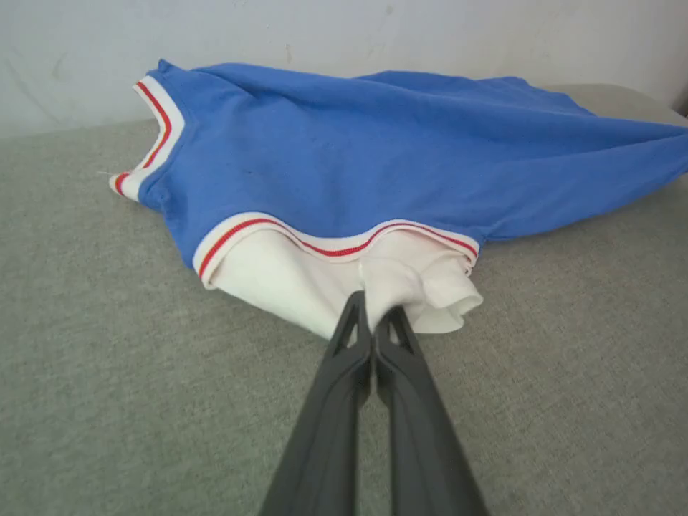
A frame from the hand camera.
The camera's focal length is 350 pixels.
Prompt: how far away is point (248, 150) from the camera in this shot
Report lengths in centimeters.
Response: 24.6cm, roughly.

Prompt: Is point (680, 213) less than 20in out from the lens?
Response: yes

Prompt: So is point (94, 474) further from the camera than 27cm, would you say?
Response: no

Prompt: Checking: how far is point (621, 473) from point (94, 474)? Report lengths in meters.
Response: Around 0.222m.

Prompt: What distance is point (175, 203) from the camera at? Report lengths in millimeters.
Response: The camera is 215mm from point (175, 203).

